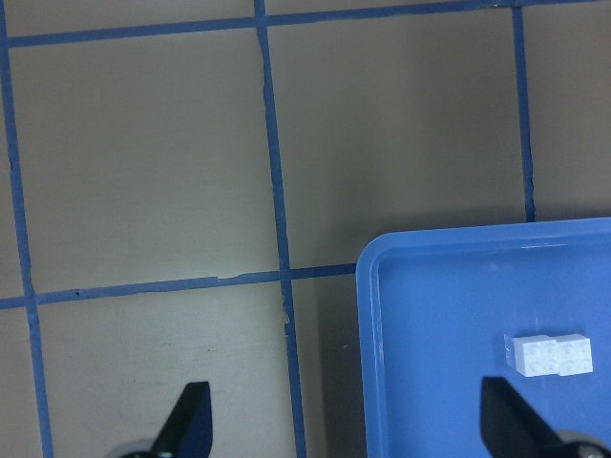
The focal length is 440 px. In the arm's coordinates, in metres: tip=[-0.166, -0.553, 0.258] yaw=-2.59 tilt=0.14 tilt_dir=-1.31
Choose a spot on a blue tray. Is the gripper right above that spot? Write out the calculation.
Blue tray: pixel (446, 295)
Spot straight below the gripper: (313, 295)
Gap right in the image: about 0.126 m
Gap up in the image: about -0.003 m
Image right, in the arm's axes = (cos(yaw), sin(yaw)) = (cos(-2.59), sin(-2.59)) = (-0.852, -0.524)
Image up, in the arm's axes = (-sin(yaw), cos(yaw)) = (0.524, -0.852)
Move = gap right * image right + gap up * image up = 0.126 * (-0.852, -0.524) + (-0.003) * (0.524, -0.852) = (-0.109, -0.063) m
Goal = tip + move = (-0.166, -0.553) + (-0.109, -0.063) = (-0.275, -0.616) m
Distance to move = sqrt((-0.109)^2 + (-0.063)^2) = 0.126 m
Lined up (within 0.02 m)? 0.126 >= 0.02, so no
